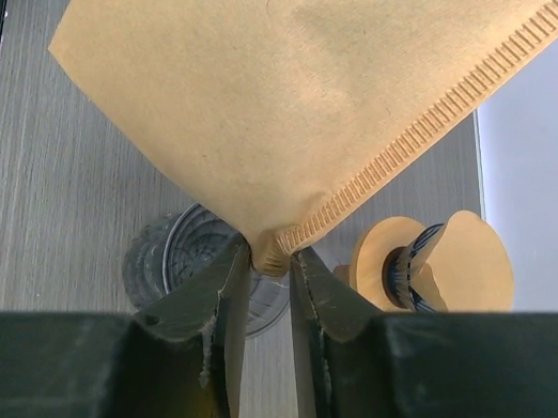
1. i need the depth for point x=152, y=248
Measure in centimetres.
34 centimetres
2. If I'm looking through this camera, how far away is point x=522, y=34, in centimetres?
10 centimetres
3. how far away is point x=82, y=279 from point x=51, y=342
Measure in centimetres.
41 centimetres
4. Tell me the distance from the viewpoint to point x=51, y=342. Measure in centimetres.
3 centimetres
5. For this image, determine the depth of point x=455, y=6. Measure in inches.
4 inches
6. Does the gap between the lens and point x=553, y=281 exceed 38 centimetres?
yep
